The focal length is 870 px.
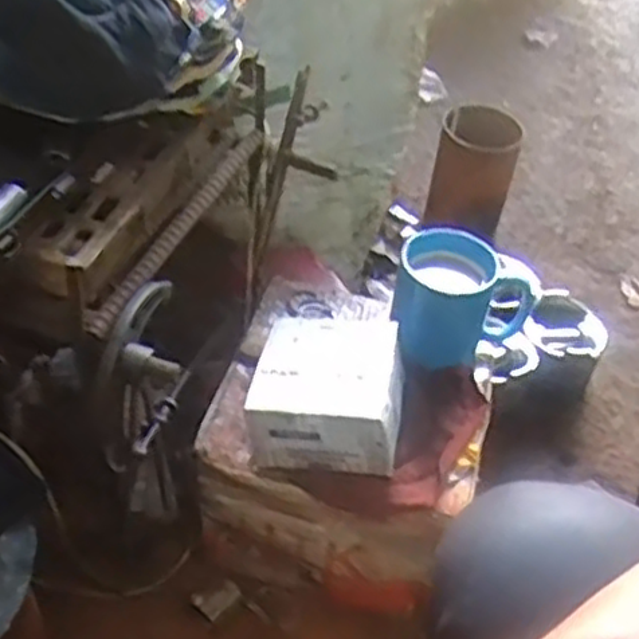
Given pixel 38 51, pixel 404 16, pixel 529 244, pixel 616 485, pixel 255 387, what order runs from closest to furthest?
pixel 38 51, pixel 255 387, pixel 616 485, pixel 404 16, pixel 529 244

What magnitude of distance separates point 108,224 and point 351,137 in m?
0.520

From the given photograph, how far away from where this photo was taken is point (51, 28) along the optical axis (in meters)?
0.555

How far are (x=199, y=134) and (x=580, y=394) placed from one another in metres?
0.512

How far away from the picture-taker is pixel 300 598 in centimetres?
75.7

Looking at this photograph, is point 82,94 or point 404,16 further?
point 404,16

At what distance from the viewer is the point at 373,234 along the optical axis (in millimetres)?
1121

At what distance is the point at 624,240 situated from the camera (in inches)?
47.14

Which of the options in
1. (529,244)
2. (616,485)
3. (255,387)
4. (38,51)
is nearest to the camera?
(38,51)

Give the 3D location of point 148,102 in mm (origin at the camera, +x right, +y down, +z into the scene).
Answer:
(-110, -139, 589)

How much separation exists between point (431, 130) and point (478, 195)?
0.273 metres

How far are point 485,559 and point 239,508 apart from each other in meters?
0.404

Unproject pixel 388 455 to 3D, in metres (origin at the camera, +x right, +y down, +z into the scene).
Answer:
(0.052, 0.101, 0.632)

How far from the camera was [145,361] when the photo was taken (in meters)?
0.553

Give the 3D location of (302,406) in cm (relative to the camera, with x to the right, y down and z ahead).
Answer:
(-1.1, 6.3, 62.0)

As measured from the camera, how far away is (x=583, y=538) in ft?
1.015

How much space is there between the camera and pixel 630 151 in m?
1.350

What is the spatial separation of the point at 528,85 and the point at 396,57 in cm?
54.4

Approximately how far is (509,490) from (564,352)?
0.587 metres

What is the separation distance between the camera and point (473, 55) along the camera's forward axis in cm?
148.3

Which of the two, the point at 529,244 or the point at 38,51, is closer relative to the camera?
the point at 38,51

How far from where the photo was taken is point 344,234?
106.6 centimetres
